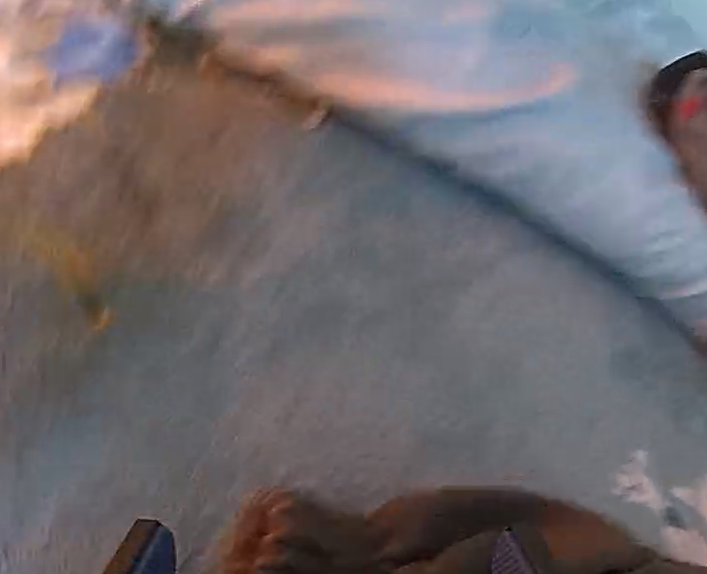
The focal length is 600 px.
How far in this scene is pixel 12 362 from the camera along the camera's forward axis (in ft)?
0.48

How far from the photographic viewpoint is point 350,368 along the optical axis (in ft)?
0.64

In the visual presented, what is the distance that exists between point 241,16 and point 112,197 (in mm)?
122

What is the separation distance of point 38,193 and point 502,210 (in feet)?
0.70

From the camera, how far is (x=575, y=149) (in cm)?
26.7

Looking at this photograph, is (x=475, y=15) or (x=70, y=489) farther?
(x=475, y=15)

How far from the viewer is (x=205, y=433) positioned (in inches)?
6.23

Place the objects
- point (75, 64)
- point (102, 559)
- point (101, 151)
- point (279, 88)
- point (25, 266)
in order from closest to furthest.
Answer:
point (102, 559) < point (25, 266) < point (101, 151) < point (75, 64) < point (279, 88)

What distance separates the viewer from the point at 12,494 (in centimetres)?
12.4

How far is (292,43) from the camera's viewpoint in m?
0.27

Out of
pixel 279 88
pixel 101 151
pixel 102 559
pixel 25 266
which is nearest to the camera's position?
pixel 102 559

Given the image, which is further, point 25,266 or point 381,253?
point 381,253

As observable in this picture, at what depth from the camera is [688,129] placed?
0.31 m

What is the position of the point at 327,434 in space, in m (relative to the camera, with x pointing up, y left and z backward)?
(-0.044, 0.008, -0.174)

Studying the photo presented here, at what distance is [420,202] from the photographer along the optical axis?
27.1 cm

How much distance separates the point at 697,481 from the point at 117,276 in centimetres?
25.9

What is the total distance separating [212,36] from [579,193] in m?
0.20

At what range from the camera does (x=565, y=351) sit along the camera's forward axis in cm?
24.7

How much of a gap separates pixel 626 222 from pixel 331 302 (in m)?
0.16

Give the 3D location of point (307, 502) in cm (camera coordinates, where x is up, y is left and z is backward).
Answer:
(-5.1, 1.1, -13.4)

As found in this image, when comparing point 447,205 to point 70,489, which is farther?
point 447,205

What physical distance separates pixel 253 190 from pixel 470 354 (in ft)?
0.34

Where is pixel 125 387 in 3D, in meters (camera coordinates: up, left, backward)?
(-0.027, 0.064, -0.157)
